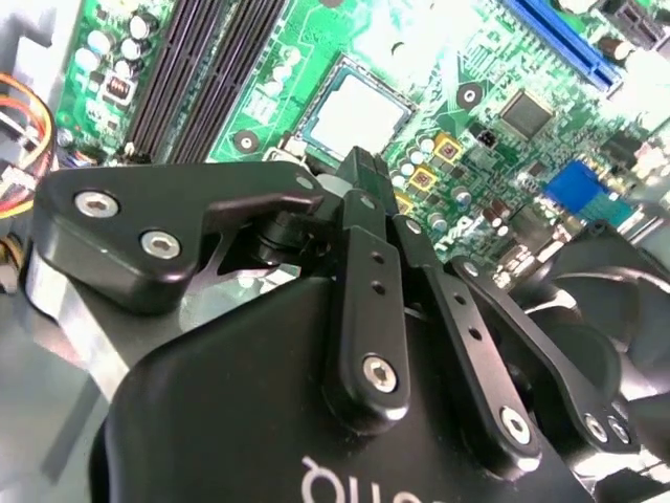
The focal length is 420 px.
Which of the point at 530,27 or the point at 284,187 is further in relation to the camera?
the point at 530,27

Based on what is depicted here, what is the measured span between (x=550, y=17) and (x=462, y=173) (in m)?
0.075

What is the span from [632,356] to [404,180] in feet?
0.385

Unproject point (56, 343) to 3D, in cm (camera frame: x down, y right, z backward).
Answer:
(1.9, -5.6, -8.3)

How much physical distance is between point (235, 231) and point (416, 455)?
6.5 cm

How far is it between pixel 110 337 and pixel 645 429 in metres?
0.152

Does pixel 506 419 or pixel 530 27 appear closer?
pixel 506 419

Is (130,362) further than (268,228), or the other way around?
(268,228)

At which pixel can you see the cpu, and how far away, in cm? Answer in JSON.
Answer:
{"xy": [357, 110], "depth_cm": 18.6}

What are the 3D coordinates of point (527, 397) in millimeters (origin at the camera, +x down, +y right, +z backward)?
(39, 51, -108)

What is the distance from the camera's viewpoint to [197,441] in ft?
0.170

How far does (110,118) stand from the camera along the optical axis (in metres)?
0.190

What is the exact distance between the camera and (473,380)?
0.078 m

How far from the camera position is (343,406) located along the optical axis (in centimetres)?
6.3

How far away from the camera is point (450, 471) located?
0.066m

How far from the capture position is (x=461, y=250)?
0.786 feet

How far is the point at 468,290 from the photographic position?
0.356ft

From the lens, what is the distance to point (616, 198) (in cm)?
19.5
